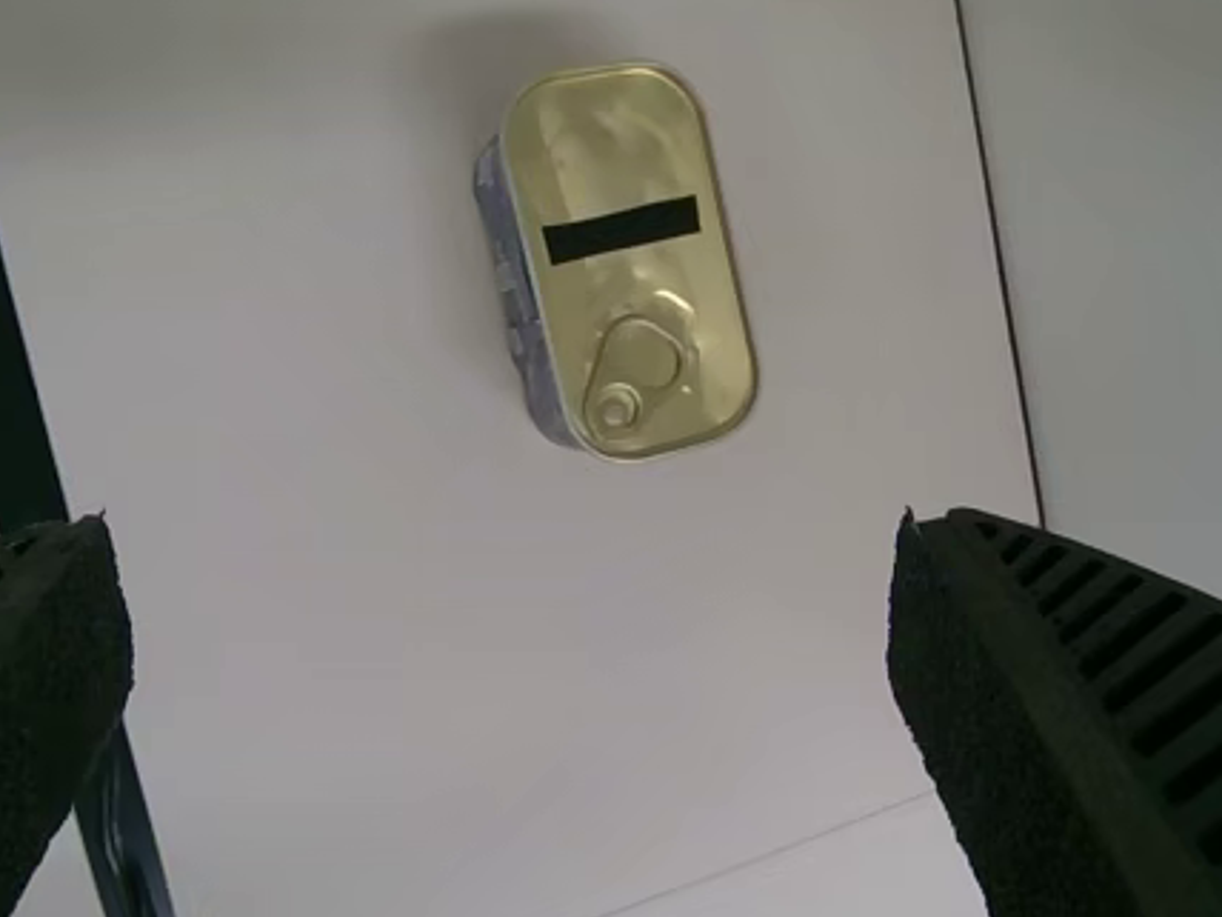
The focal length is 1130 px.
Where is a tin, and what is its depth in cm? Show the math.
Position in the image: (626, 264)
Edges: (570, 69), (654, 454)
Size in the image = sqrt((654 - 570)^2 + (454 - 69)^2) = 394 px
True size ≈ 10.1 cm
Distance from the camera = focal length * true size / size in the image = 1130 * 10.1 / 394 = 29.0 cm
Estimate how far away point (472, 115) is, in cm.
32.4
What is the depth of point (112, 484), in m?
0.297
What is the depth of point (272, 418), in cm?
30.9
